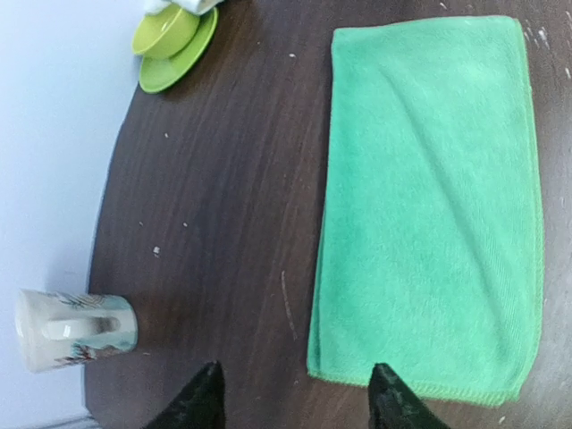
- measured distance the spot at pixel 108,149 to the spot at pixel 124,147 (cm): 3.8
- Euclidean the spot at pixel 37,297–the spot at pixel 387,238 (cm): 33.4
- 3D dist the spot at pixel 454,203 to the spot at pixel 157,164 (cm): 31.8
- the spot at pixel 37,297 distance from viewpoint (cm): 22.6
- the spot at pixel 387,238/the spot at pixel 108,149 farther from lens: spot at pixel 108,149
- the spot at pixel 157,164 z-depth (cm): 33.5
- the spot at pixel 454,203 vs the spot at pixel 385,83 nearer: spot at pixel 454,203
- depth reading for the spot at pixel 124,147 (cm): 38.2
